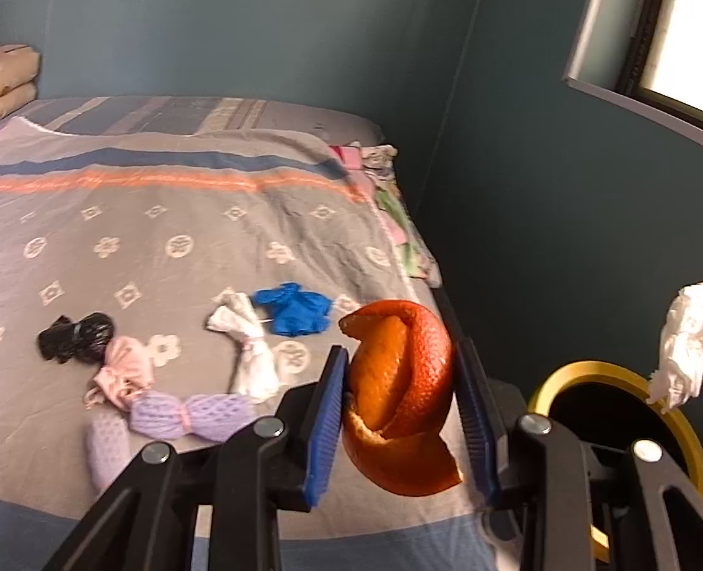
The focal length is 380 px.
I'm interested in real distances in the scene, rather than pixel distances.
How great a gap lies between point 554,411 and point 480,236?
0.881 meters

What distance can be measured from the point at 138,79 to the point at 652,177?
6.333ft

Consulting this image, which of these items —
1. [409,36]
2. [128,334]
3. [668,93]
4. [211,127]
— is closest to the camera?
[128,334]

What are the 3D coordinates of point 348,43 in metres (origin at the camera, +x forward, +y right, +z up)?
(1.373, -0.042, 1.012)

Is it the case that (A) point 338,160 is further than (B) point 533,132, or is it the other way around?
(B) point 533,132

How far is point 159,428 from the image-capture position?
320 mm

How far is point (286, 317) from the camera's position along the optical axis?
47.0 cm

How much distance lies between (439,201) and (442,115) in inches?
16.38

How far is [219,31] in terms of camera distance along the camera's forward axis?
4.241 feet

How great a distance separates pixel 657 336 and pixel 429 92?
4.659 feet

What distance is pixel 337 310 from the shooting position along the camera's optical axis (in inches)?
20.49

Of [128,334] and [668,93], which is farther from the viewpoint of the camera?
[668,93]

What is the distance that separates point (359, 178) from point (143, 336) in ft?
1.945

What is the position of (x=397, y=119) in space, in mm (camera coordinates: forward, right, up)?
(1596, 196, 751)

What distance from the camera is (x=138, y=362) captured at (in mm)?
363

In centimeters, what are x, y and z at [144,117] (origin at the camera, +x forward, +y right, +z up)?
(114.1, -77.5, 58.4)

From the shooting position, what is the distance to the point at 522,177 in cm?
95.7

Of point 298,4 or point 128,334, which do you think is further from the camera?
point 298,4

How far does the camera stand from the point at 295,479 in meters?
0.070

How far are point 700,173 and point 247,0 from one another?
1.653 meters

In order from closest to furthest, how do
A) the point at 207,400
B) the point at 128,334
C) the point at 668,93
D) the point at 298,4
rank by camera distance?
the point at 207,400 < the point at 128,334 < the point at 668,93 < the point at 298,4

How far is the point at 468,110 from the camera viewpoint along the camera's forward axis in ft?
4.409

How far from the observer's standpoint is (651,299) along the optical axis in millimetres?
509
